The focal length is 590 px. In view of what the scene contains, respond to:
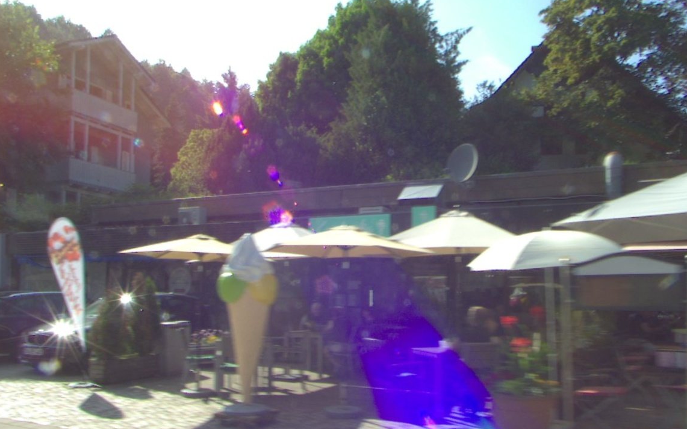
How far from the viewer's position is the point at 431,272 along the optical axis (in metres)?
14.5

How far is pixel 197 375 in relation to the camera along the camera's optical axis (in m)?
10.2

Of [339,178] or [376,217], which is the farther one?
[339,178]

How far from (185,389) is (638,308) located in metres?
6.32

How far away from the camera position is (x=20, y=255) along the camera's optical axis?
18.1 metres

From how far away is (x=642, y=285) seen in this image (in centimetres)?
530

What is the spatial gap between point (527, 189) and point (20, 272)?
15316 mm

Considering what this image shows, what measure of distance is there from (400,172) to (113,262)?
45.6 feet

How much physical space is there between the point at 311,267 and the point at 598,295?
10411mm

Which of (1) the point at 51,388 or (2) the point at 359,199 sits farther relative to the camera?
(2) the point at 359,199

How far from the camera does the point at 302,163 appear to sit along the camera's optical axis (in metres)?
30.5

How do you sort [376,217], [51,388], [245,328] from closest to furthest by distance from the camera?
[245,328], [51,388], [376,217]

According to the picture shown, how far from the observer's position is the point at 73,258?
9.43 m

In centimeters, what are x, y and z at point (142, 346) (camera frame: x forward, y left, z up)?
(994, 344, -216)

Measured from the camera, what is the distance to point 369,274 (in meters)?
17.9

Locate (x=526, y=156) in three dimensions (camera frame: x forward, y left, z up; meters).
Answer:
(32.96, -10.06, 3.04)

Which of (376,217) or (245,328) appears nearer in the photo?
(245,328)

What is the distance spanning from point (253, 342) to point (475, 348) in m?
2.52

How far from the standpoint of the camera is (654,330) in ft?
36.2

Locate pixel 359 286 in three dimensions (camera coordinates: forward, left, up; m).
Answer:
(15.45, -0.41, -1.82)

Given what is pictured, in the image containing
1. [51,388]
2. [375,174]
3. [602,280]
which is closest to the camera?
[602,280]

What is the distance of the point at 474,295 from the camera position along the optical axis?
20325 mm

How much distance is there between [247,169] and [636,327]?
73.5 feet
